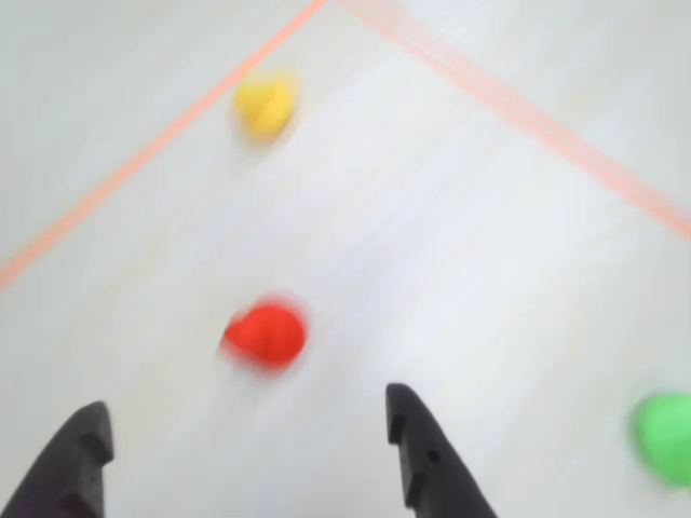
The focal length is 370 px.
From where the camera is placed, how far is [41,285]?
0.320m

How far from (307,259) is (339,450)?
0.485 ft

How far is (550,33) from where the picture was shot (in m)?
0.358

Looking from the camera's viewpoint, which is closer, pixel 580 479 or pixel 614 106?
pixel 580 479

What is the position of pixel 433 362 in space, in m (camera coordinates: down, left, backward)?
(0.059, -0.088, -0.280)

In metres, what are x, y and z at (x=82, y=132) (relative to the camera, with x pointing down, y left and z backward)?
(-0.142, 0.219, -0.354)

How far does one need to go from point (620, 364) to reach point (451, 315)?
118mm

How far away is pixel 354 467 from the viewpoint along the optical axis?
0.255 m

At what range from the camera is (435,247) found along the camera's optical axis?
0.311 meters

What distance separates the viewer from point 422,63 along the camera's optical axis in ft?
1.181

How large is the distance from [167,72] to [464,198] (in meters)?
0.306

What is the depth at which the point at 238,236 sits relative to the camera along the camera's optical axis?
32.1cm

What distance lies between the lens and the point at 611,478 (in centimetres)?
23.4

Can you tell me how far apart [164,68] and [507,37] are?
33.6 cm

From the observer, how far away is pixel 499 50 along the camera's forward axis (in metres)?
0.362

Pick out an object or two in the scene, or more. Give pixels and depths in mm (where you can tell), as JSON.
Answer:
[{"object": "green duck", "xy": [666, 437]}, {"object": "yellow duck", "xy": [265, 105], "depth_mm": 333}, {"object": "red duck", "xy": [267, 334]}]
